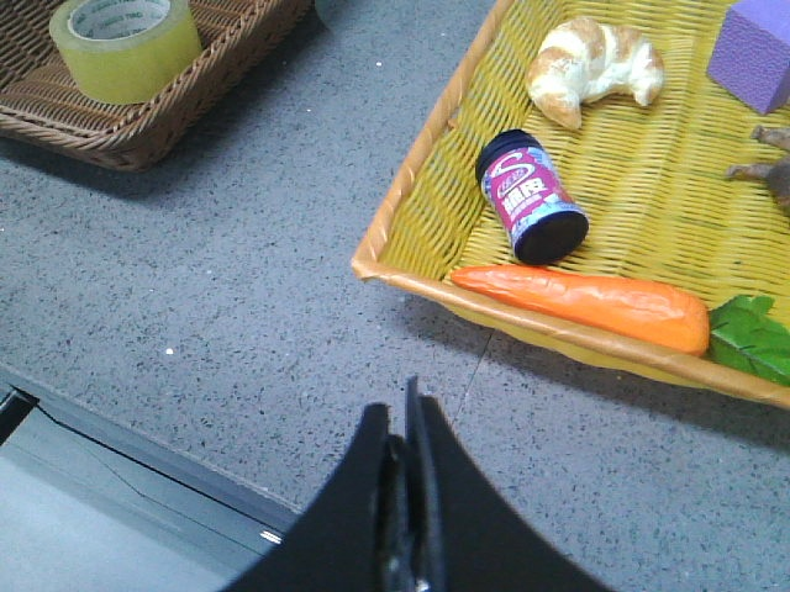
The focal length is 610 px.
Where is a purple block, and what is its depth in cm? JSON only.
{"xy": [749, 61], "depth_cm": 44.0}
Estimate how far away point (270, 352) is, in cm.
37.0
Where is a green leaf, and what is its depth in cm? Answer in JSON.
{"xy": [749, 342], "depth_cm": 30.6}
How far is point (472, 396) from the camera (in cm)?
34.5
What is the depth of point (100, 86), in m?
0.49
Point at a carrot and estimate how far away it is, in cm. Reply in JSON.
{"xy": [643, 308], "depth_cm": 32.0}
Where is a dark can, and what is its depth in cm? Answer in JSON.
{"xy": [544, 222], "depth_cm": 35.2}
